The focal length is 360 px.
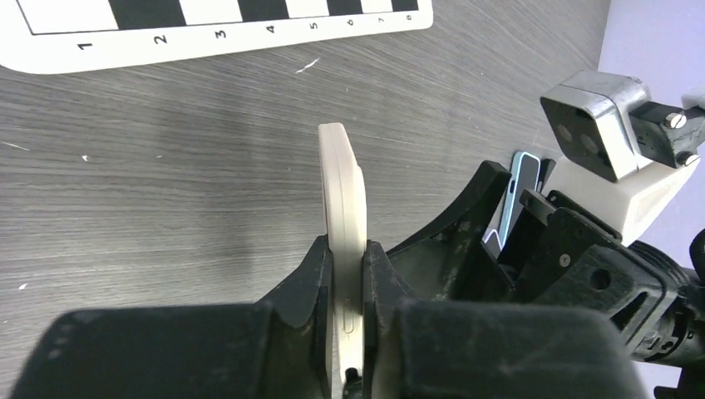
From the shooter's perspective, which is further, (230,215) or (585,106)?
(230,215)

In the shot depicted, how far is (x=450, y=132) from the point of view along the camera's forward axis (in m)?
0.411

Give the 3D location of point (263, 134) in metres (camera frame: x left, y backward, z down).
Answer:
(0.065, -0.260, -0.048)

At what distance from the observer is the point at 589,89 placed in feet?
0.500

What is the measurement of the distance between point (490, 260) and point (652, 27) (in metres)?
0.758

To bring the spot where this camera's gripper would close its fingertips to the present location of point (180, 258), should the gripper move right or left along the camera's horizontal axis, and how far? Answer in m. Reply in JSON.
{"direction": "left", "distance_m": 0.110}

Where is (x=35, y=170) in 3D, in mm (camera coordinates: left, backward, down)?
(162, -181, -15)

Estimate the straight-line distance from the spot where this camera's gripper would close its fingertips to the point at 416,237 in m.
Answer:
0.083

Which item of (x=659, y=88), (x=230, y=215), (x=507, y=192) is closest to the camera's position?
(x=230, y=215)

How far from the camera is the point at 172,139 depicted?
0.724ft

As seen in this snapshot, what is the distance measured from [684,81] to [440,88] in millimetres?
565

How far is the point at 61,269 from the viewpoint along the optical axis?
19.4 cm

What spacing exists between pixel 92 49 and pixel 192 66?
5.1cm

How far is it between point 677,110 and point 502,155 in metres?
0.382

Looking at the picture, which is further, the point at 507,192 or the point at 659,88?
the point at 659,88

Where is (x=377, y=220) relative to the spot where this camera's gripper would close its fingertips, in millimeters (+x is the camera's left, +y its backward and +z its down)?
(-28, -204, 2)

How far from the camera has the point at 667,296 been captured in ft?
0.382

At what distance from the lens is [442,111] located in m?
0.397

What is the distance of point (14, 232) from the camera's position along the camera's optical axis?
0.179m

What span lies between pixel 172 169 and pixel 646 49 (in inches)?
33.54

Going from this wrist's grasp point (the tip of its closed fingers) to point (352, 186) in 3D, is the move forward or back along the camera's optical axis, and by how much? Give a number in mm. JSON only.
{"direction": "back", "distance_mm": 31}

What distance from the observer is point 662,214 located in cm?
65.0

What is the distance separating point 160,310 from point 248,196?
0.233 metres

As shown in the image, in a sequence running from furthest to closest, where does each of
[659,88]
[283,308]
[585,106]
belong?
1. [659,88]
2. [585,106]
3. [283,308]

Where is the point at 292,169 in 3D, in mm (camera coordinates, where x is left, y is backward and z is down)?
(47, -281, -24)

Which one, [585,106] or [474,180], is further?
[474,180]

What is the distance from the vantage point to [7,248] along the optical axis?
0.179 m
